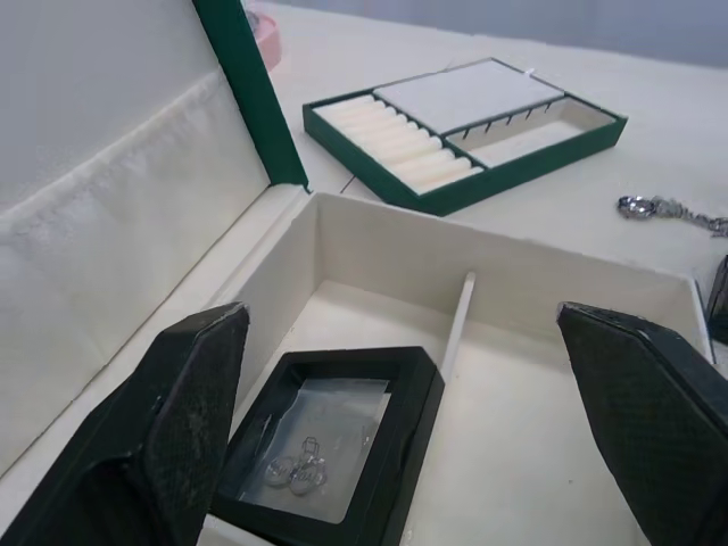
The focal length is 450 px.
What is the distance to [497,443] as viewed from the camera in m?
0.180

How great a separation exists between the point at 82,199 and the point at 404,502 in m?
0.134

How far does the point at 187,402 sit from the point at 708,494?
0.074m

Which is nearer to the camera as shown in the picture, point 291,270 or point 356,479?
point 356,479

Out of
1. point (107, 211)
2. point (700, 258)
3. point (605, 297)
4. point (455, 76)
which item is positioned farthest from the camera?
point (455, 76)

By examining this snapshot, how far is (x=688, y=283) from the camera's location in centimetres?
16.7

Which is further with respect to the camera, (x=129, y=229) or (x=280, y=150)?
(x=280, y=150)

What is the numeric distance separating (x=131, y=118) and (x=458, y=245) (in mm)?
133

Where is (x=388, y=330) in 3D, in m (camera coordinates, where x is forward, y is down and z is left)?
(0.219, 0.028, -0.012)

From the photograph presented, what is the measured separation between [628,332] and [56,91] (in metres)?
0.153

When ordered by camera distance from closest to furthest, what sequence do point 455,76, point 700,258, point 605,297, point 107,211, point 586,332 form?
1. point 586,332
2. point 107,211
3. point 605,297
4. point 700,258
5. point 455,76

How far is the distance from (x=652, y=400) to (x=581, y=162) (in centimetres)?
32.4

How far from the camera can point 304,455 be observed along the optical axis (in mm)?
169

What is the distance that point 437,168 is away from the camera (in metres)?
0.304

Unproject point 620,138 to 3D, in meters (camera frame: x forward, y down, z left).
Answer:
(0.375, -0.113, -0.216)

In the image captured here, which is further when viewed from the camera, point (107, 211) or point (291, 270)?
point (291, 270)

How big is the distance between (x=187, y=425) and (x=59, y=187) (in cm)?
9.7

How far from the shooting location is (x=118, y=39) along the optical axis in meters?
0.141

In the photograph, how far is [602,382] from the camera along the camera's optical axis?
0.269 feet

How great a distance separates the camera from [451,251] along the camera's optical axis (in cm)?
20.0

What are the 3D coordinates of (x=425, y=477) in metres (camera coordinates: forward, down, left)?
(0.167, 0.076, -0.023)

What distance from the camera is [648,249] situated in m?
0.274

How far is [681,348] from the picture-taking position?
0.069m
